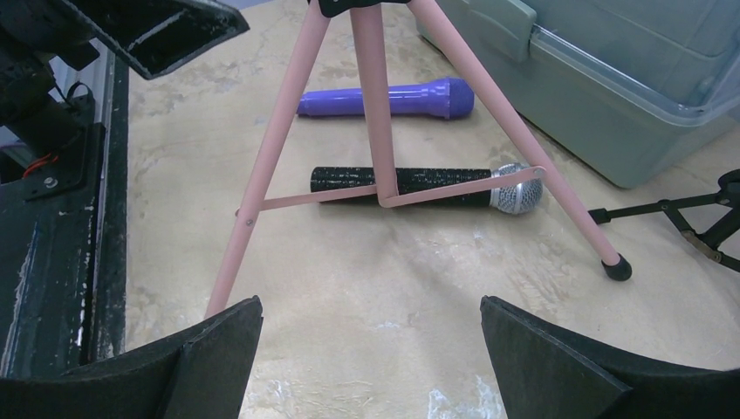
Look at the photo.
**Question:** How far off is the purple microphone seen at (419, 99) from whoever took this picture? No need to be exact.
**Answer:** It's roughly 19 inches from the lens.

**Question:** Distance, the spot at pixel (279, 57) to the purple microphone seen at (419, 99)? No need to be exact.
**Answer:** I'd say 11 inches.

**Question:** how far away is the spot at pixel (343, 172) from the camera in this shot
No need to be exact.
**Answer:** Its depth is about 16 inches.

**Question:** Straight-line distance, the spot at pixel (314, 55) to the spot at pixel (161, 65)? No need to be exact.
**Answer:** 4 inches or so.

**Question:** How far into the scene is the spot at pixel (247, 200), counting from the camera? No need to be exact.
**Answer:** Approximately 10 inches.

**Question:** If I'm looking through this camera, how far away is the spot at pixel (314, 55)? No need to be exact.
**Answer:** It's roughly 9 inches from the lens.

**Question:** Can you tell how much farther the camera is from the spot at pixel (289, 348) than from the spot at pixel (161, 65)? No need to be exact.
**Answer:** Depth difference is 4 inches.

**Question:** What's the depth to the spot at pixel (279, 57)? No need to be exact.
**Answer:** It's about 24 inches away.

